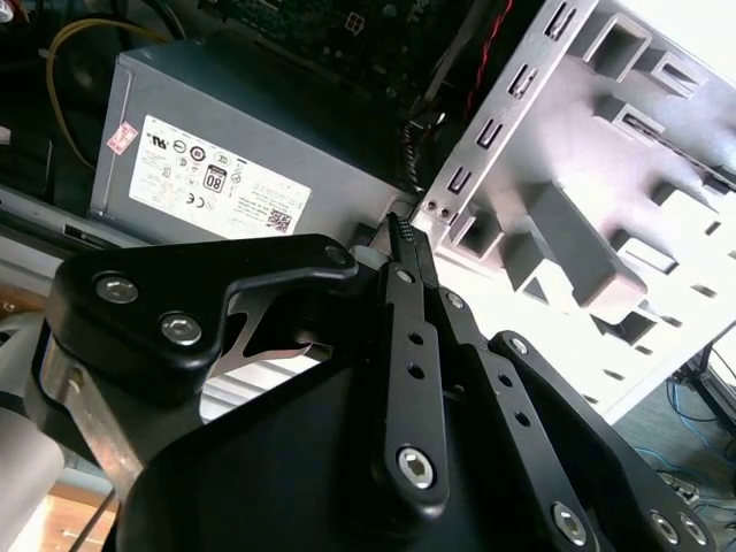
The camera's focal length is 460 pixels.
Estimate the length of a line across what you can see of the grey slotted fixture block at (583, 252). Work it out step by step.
Real span ≈ 2.9 cm
Opposite edges: (564, 269), (601, 237)
Span in the image = √((601 - 564)² + (269 - 237)²) = 49 px
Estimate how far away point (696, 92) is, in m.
0.319
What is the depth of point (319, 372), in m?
0.087
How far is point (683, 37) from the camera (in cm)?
30.5
